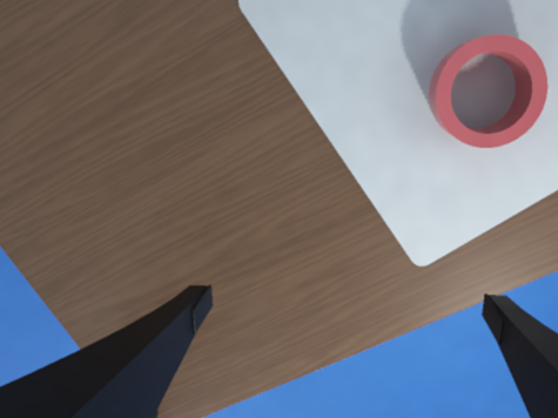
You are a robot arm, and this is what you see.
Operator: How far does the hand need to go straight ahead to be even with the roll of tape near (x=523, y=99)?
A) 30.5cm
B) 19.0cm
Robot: A
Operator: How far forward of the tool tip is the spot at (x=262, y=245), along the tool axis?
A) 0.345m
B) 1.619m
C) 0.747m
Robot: A
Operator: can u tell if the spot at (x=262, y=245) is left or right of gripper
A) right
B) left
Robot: B
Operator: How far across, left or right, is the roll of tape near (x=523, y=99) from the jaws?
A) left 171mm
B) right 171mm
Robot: B
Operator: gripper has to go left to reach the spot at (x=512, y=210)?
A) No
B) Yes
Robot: A
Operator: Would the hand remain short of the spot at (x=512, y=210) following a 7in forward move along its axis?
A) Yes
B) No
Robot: A
